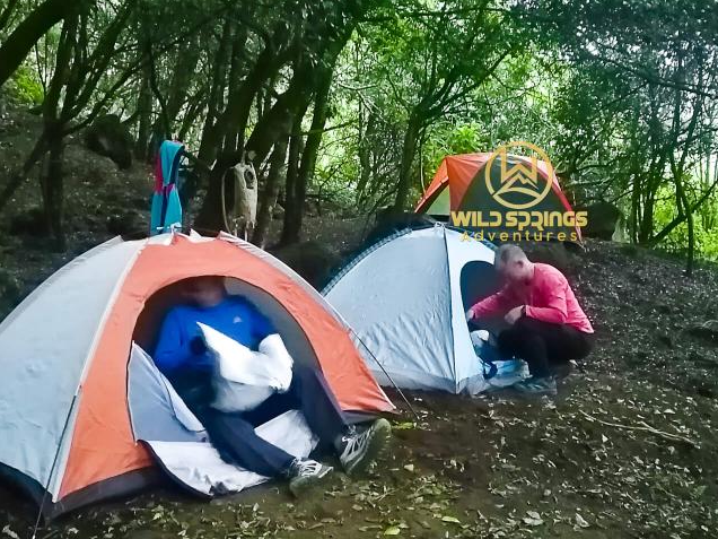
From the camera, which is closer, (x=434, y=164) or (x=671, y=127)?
(x=671, y=127)

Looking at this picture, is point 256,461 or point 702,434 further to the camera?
point 702,434

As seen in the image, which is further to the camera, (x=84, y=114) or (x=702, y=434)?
(x=84, y=114)

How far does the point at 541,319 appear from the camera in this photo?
18.2 feet

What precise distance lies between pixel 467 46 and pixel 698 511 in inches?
219

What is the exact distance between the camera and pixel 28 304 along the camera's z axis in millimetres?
4142

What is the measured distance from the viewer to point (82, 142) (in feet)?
35.8

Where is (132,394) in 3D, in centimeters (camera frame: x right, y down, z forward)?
(-114, 62, 410)

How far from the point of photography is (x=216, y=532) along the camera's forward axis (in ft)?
11.8

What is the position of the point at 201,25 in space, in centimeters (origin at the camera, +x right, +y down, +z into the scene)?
(-119, -185, 604)

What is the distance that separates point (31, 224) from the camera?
327 inches

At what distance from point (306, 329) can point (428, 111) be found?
5605mm

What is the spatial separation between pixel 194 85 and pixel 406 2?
116 inches

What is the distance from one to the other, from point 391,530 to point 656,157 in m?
8.37

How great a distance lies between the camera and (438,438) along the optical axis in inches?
186

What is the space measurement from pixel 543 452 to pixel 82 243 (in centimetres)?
548

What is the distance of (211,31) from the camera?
6686 mm

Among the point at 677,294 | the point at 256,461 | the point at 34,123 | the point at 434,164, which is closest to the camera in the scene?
the point at 256,461

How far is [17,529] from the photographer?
3.46 meters

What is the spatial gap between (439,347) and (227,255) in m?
1.71

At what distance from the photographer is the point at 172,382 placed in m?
4.38

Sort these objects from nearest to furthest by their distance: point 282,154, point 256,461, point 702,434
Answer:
point 256,461
point 702,434
point 282,154

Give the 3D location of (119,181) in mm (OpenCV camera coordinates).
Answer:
(-3070, -1127, 10281)
